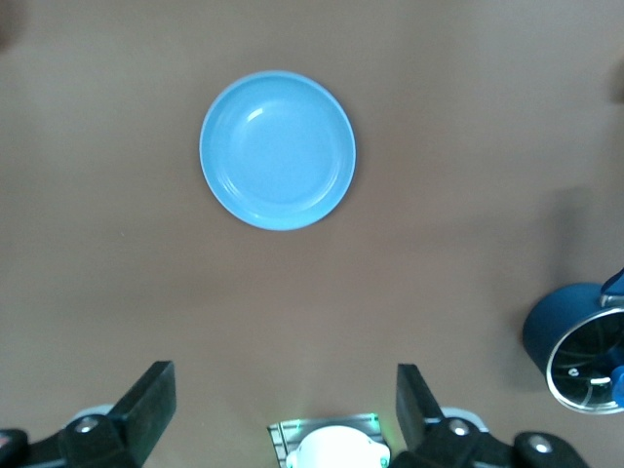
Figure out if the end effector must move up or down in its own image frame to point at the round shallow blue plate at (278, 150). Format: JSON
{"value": "up"}

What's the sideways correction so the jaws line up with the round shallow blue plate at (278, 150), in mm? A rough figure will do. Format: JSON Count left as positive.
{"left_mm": 33}

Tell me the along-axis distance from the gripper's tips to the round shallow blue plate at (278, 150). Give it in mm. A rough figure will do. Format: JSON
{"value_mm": 352}

